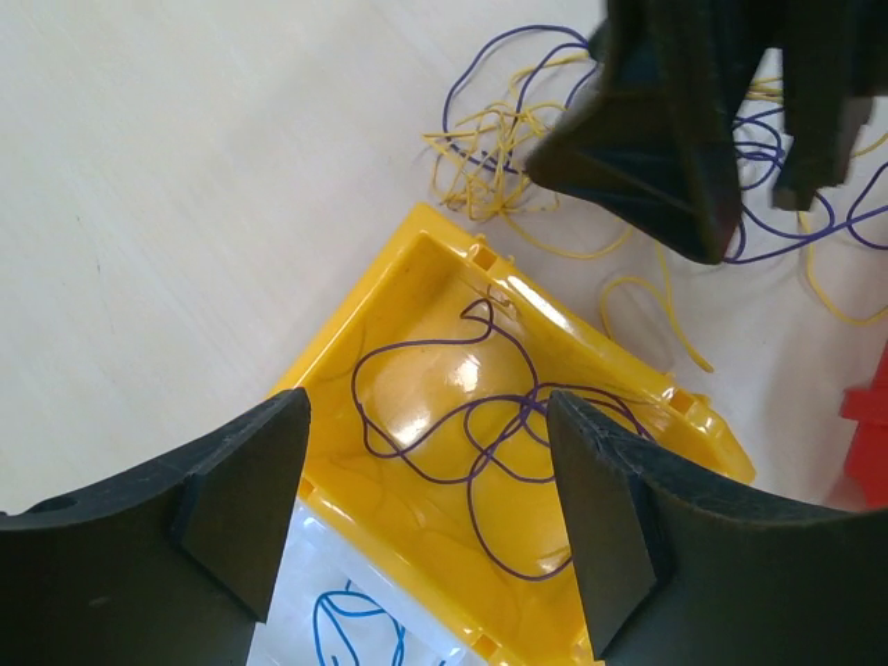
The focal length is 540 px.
Is the gripper more to the left than the yellow tray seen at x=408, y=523 is? nope
